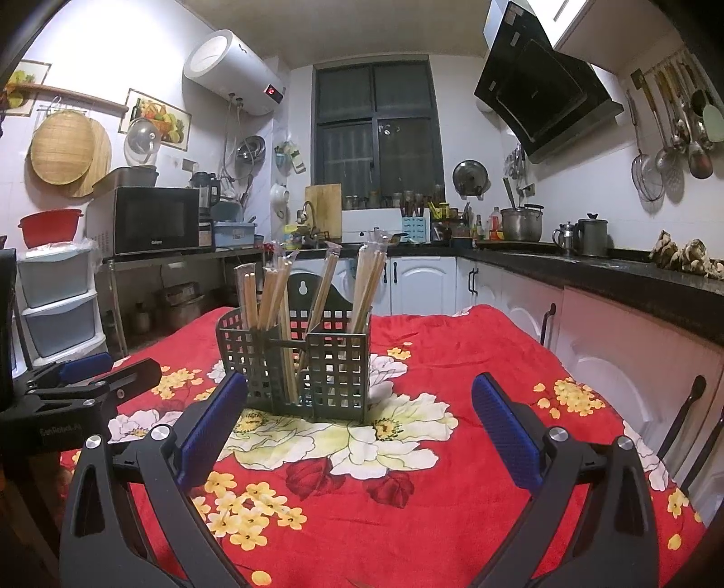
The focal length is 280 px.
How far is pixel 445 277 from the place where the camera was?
5.386 ft

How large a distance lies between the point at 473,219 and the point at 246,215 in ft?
5.975

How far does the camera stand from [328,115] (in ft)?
7.342

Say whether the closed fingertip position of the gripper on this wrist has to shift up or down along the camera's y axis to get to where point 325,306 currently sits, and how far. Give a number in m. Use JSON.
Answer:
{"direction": "up", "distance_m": 0.025}

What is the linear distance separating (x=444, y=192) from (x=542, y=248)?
118.4 centimetres

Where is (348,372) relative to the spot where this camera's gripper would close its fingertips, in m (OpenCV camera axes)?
(-0.013, 0.041, 0.153)

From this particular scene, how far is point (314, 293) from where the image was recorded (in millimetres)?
345

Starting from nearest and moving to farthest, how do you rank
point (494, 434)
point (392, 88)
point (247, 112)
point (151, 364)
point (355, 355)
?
point (494, 434), point (151, 364), point (355, 355), point (247, 112), point (392, 88)

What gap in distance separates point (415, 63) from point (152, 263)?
276.3 cm

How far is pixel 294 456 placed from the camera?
227mm

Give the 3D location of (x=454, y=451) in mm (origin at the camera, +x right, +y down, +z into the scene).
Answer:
(90, 146, 224)

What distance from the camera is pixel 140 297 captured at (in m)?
1.130

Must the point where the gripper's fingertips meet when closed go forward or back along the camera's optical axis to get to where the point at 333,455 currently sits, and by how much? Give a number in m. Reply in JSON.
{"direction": "forward", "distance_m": 0.101}

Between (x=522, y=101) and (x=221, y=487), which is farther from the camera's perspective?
(x=522, y=101)

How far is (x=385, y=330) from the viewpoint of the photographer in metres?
0.597

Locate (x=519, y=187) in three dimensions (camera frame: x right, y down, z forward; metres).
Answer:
(1.172, -0.813, 1.684)

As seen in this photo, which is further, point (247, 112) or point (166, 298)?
point (247, 112)

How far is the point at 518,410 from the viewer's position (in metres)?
0.078

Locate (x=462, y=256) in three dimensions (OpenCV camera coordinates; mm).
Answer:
(561, -224, 1444)

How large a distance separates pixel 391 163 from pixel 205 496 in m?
2.489

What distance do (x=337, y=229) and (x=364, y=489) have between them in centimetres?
218.5

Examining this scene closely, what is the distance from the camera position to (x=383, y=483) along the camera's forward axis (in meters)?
0.194

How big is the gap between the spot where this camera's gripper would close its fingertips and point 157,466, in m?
0.098

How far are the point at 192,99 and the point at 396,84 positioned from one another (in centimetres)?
181.1

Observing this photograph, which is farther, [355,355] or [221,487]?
[355,355]

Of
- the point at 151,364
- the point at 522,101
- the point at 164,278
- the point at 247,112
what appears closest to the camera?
the point at 151,364

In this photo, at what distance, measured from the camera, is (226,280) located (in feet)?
6.188
